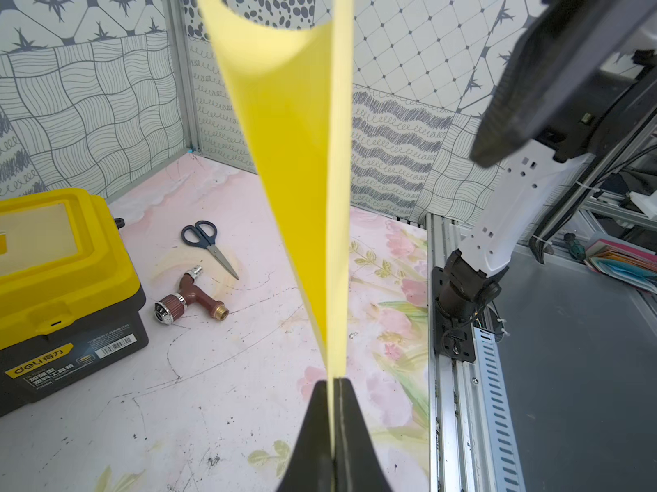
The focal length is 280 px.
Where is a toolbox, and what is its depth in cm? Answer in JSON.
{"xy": [45, 298], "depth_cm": 27.1}
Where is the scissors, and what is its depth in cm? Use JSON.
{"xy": [207, 240], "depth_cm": 56.9}
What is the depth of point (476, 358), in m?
0.50
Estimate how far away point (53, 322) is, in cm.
28.0
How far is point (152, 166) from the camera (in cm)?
74.0
